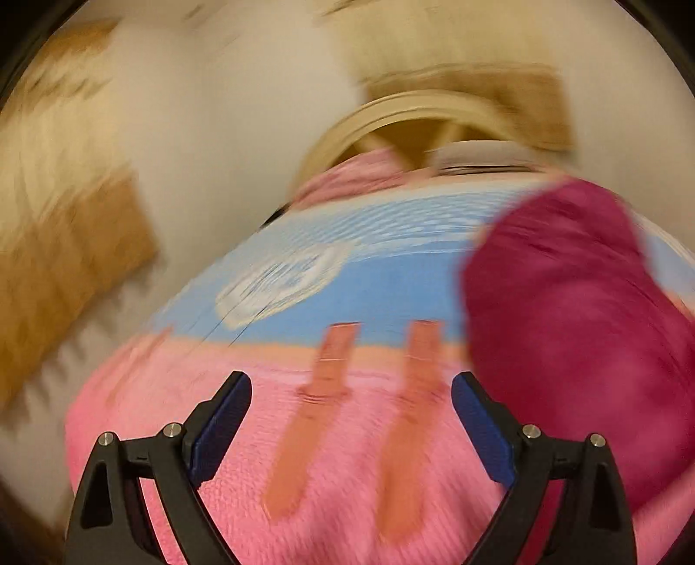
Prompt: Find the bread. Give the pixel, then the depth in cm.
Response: The camera can't see the bread from here.

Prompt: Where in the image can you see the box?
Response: I can't see the box here.

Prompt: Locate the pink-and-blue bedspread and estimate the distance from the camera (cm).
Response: (x=329, y=469), 19.7 cm

